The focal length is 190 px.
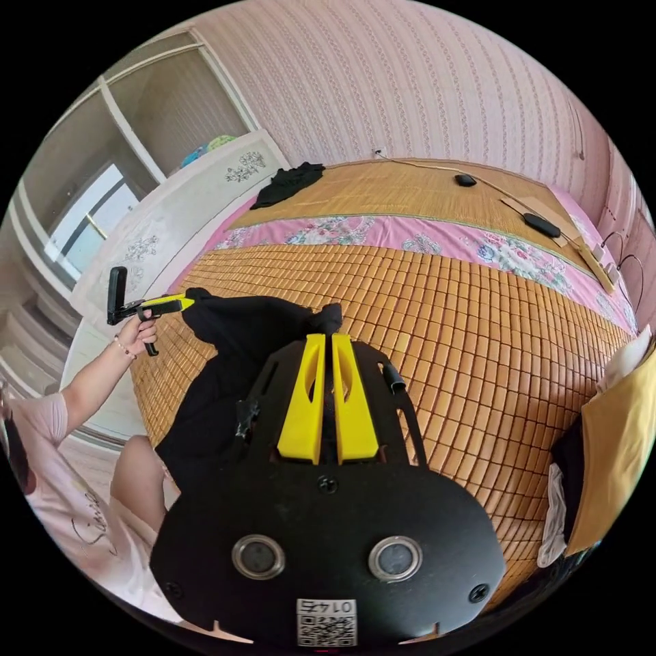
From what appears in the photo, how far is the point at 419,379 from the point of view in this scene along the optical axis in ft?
0.954

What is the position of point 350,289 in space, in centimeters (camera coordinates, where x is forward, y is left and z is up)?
(43.2, -4.9, 10.1)

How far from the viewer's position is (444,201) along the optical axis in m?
0.508

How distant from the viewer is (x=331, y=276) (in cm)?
47.6

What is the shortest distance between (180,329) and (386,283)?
72.9 cm

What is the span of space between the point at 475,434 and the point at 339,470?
300mm

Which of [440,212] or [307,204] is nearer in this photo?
[440,212]

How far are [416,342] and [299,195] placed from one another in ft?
3.388

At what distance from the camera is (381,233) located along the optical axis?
50.7 centimetres

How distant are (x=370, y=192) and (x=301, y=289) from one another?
0.574m

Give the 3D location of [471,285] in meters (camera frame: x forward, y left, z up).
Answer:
(0.339, -0.307, 0.102)

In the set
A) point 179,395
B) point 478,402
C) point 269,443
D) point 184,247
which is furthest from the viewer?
point 184,247

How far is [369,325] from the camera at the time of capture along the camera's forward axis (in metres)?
0.371

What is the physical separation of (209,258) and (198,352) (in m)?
0.634

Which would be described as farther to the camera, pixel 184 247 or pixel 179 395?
pixel 184 247

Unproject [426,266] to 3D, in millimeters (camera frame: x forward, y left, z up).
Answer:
(399, -227, 156)

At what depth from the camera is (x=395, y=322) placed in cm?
35.7

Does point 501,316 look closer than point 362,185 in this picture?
Yes

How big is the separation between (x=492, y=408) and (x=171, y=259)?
1.479 metres

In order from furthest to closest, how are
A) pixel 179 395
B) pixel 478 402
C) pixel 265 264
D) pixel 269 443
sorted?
1. pixel 265 264
2. pixel 179 395
3. pixel 478 402
4. pixel 269 443

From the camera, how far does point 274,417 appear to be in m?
0.067

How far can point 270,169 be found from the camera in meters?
1.097

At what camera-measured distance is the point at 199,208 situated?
88.1 centimetres
